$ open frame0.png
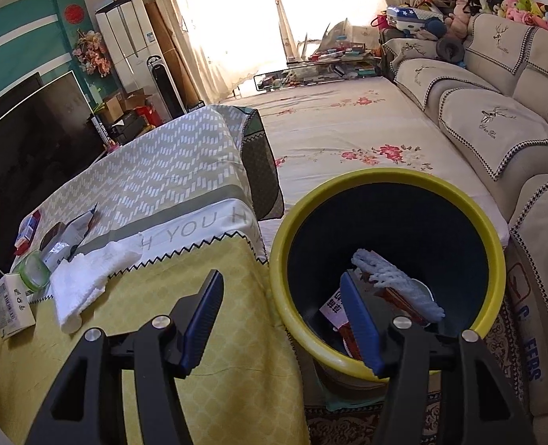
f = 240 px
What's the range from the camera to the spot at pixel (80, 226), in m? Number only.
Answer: 0.261
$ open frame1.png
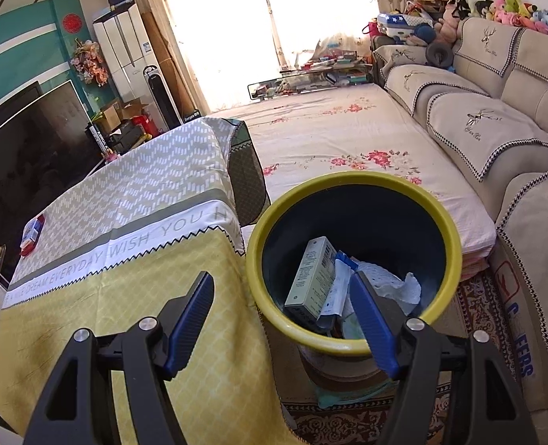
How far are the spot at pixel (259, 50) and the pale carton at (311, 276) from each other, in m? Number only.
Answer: 2.816
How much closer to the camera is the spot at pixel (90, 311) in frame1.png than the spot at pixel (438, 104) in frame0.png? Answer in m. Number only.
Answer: 0.779
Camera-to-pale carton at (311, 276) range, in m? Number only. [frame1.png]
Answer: 0.294
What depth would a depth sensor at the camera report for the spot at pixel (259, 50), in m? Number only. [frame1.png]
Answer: 2.260
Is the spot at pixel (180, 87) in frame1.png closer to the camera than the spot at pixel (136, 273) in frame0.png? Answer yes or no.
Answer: No
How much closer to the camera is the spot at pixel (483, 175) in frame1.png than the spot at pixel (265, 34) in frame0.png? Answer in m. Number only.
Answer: 1.468
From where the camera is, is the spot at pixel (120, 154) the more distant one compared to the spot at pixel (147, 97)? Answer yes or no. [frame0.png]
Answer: No
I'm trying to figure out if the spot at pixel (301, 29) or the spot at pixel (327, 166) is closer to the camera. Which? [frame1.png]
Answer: spot at pixel (327, 166)
